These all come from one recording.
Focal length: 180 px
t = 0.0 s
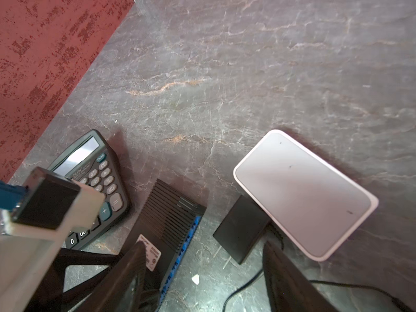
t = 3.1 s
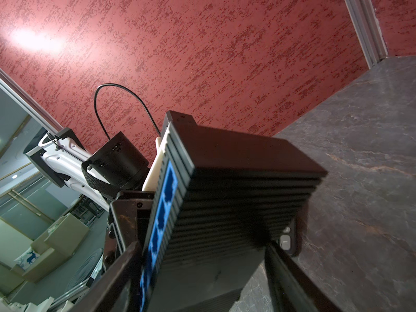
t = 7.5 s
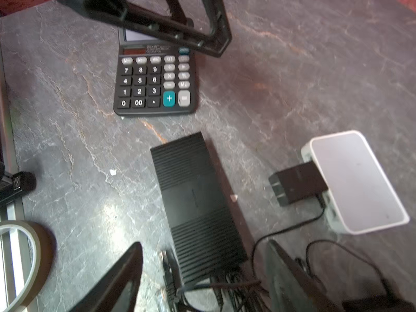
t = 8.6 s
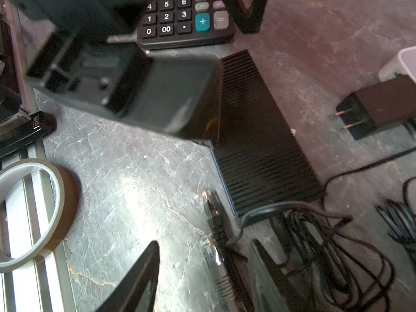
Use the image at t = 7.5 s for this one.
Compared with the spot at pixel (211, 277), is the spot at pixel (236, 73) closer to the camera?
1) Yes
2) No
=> 2
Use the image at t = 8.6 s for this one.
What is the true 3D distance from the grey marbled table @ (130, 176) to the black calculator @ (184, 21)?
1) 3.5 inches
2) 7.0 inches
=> 2
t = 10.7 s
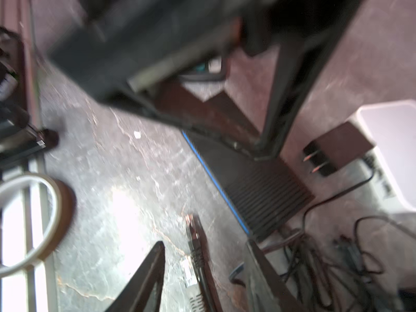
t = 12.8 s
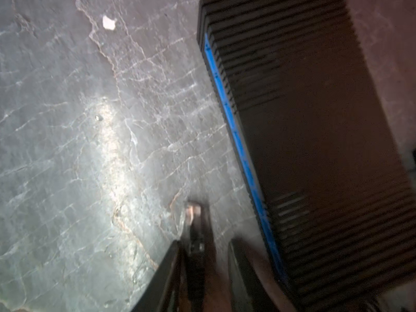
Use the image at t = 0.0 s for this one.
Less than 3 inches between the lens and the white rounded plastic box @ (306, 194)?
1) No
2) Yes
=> 1
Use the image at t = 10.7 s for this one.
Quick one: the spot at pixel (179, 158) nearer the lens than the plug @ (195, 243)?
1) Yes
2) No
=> 2
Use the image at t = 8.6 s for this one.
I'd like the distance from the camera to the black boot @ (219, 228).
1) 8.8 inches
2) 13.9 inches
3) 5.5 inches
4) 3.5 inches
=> 3
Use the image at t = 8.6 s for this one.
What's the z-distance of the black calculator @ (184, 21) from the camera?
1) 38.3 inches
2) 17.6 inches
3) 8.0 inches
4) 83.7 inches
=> 3
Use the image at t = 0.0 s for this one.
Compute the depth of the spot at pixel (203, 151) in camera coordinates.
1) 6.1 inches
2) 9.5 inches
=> 2
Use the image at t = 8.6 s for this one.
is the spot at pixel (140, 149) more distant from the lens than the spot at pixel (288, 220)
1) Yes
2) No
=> 1
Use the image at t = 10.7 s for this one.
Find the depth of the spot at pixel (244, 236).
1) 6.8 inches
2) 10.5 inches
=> 1
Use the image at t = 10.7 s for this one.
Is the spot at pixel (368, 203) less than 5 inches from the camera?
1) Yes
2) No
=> 2
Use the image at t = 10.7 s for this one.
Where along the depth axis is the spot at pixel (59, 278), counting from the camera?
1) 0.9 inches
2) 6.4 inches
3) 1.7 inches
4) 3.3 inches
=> 2
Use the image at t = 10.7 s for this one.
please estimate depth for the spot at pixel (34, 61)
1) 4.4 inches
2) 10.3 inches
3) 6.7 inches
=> 2
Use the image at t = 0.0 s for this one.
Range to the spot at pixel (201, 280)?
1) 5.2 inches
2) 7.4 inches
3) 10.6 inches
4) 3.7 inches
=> 2
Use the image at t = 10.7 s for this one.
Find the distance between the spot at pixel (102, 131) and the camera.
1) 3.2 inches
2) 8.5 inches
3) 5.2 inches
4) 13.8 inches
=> 2
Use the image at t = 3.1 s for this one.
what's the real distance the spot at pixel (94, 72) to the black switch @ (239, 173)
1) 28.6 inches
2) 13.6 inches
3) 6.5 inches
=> 1
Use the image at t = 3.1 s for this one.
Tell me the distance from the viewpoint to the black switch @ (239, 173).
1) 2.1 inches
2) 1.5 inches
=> 1
